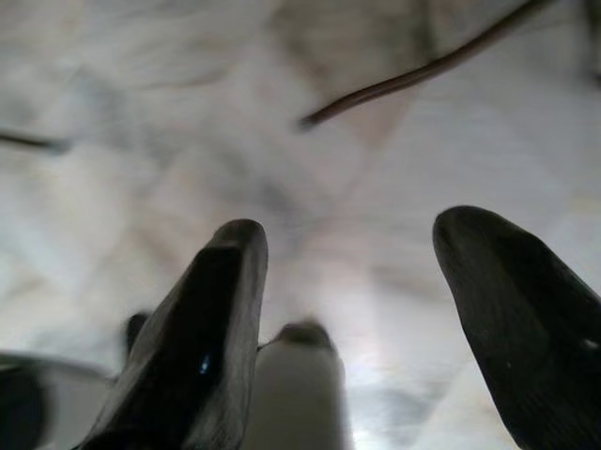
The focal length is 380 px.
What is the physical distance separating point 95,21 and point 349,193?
66.9cm

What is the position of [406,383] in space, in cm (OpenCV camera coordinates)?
(16.7, 26.1, 60.4)

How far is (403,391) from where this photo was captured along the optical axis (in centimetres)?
60.3

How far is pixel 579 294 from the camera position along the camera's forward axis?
2.42 inches

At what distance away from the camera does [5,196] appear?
2.468 feet

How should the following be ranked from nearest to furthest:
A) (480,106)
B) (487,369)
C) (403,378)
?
(487,369), (403,378), (480,106)

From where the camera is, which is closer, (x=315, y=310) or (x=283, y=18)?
(x=315, y=310)

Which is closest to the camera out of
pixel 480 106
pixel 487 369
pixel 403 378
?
pixel 487 369

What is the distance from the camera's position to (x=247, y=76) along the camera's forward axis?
796mm

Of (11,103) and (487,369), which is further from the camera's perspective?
(11,103)

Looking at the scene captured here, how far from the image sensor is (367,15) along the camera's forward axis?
811mm

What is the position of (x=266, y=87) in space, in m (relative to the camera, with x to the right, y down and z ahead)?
(-0.073, -0.277, 0.790)

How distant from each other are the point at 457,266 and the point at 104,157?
81.5 centimetres

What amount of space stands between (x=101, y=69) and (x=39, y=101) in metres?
0.14

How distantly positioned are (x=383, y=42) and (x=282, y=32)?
216 millimetres

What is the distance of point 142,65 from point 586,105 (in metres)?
0.93

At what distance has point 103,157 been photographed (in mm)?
765

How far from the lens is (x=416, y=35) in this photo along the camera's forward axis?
0.80 metres

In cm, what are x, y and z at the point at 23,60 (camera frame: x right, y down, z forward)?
(-59.1, -34.2, 80.9)

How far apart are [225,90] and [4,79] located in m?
0.47

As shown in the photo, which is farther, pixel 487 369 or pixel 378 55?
pixel 378 55

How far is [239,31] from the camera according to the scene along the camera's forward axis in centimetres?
81.1

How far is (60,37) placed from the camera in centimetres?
81.4
